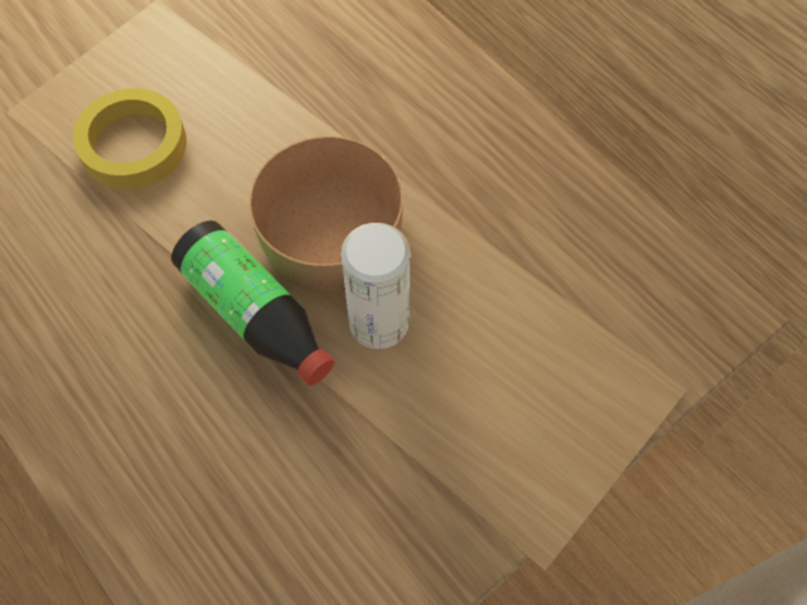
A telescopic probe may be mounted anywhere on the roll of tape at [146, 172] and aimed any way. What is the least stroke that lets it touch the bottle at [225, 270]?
around 98mm

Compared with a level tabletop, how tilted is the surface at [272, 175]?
around 87°

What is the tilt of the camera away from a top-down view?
around 27°

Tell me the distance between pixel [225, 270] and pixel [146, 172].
around 158mm

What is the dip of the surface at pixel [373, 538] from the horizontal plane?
around 0°

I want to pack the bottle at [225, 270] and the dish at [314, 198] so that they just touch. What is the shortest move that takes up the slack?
around 10mm

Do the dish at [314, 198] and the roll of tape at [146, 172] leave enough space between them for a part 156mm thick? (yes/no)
no

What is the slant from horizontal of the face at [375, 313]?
around 90°

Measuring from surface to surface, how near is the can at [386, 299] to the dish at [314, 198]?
around 11mm

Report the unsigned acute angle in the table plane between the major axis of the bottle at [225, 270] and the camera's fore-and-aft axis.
around 44°

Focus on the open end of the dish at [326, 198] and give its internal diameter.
around 133mm

